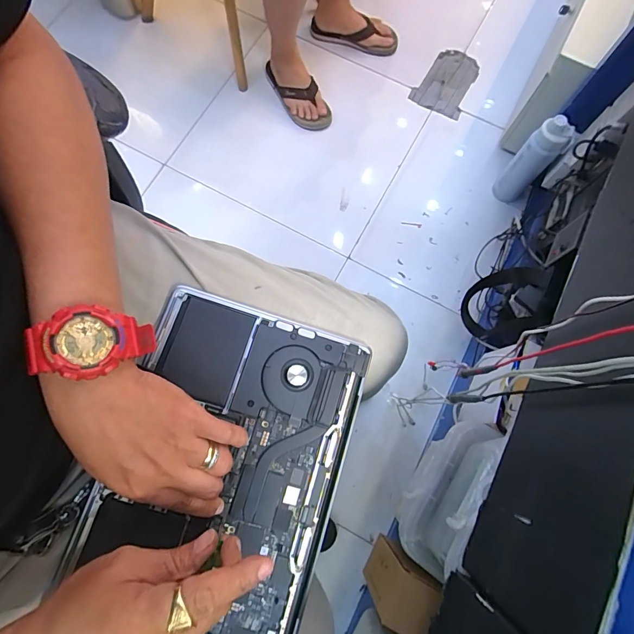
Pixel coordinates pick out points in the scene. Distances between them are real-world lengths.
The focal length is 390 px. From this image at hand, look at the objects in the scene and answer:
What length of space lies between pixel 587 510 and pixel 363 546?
2.218ft

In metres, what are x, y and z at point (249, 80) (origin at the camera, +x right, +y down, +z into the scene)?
(-0.221, -0.782, 1.281)

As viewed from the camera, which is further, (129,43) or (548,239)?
(129,43)

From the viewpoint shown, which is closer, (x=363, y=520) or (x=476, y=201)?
(x=363, y=520)

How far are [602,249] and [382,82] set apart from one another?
1.113m

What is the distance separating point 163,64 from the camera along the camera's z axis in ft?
4.248

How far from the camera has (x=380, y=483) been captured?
0.933m

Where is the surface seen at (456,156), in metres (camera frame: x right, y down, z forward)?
(0.434, -0.500, 1.211)

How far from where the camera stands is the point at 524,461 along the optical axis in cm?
38.6

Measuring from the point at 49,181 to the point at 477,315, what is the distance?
96.5 centimetres

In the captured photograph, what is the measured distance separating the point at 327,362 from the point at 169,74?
134.4 cm

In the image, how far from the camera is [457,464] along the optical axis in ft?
2.054

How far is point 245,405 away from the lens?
1.209 ft

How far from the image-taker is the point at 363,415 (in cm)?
96.9

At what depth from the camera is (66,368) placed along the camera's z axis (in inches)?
9.69

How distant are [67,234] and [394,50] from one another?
4.489 ft

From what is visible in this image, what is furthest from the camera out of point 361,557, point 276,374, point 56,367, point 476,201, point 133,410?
point 476,201

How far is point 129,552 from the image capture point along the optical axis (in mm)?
261

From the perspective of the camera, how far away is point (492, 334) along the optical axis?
896mm

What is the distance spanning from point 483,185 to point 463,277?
1.025ft

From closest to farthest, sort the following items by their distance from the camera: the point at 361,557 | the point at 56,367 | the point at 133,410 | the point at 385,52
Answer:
the point at 56,367 < the point at 133,410 < the point at 361,557 < the point at 385,52

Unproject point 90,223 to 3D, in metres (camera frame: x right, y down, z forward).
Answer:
(-0.163, -0.067, 0.280)

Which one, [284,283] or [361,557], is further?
[361,557]
